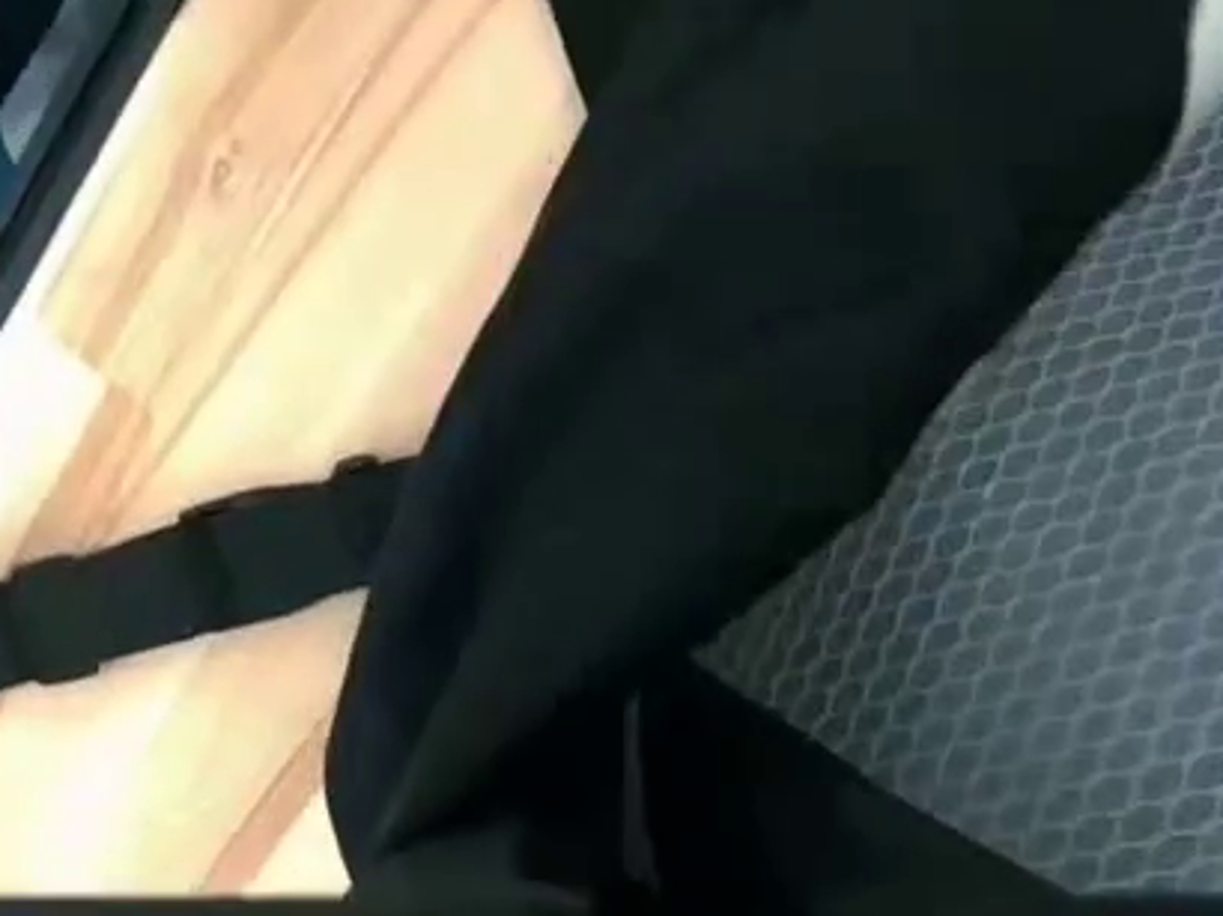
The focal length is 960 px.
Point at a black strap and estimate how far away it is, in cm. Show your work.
Position in the image: (272, 550)
Endpoints: (43, 563), (74, 678)
Size in the image = sqrt((74 - 43)^2 + (678 - 563)^2) = 119 px
True size: about 3.1 cm
Distance from the camera = focal length * true size / size in the image = 960 * 3.1 / 119 = 25.0 cm
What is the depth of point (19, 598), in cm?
25.3
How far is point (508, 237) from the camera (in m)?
0.220
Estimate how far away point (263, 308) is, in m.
0.236
